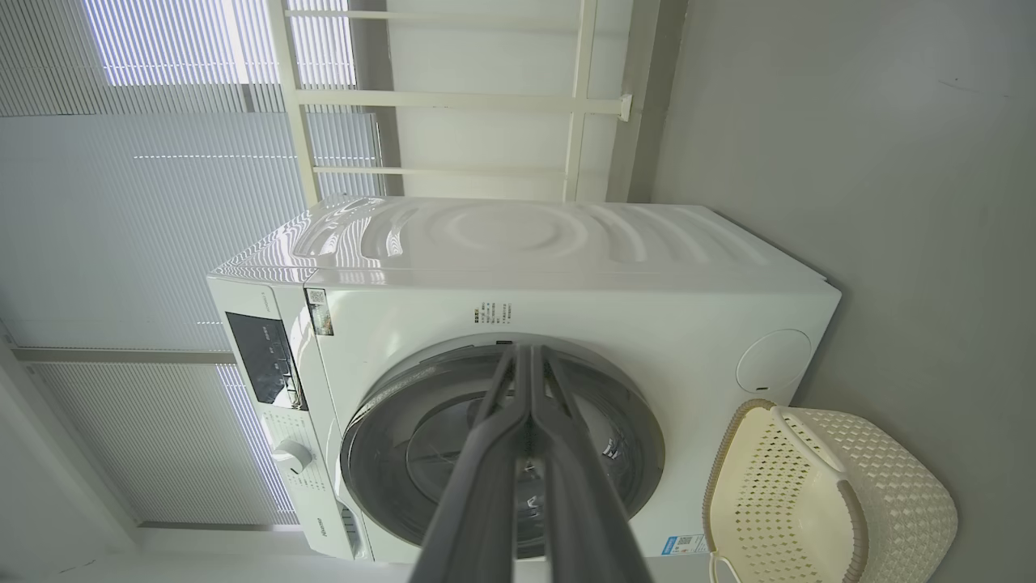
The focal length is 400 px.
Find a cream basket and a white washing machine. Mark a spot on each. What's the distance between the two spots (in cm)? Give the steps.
Cream basket: at (825, 503), depth ≈ 52.4 cm
White washing machine: at (566, 267), depth ≈ 50.7 cm
Offset in the image plane ≈ 47.9 cm
Depth offset = 52.4 - 50.7 = 1.7 cm
Total distance = √(offset in the image plane² + depth offset²) = √(47.9² + 1.7²) = 47.9 cm
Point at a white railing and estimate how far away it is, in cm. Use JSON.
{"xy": [453, 97], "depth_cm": 101.8}
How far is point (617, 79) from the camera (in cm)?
110.6
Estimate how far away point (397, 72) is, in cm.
106.5
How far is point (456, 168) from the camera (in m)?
1.132
